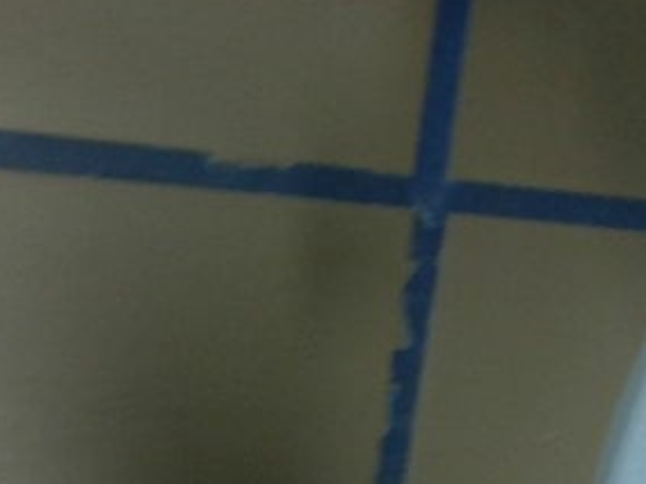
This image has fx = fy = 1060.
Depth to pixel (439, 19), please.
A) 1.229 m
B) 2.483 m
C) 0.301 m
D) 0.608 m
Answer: C)
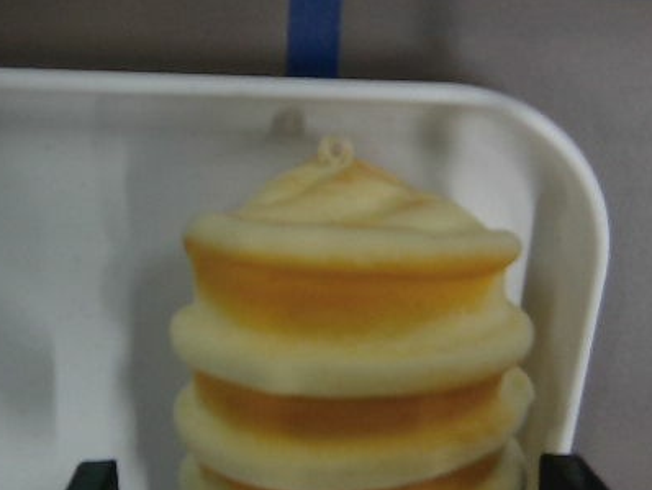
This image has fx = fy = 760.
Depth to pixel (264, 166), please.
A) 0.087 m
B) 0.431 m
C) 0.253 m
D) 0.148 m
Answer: D)
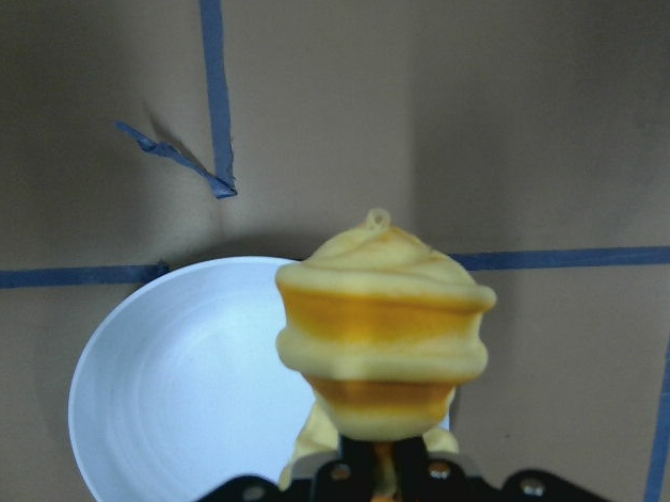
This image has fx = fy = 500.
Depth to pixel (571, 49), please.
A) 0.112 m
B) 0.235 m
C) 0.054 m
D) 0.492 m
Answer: B)
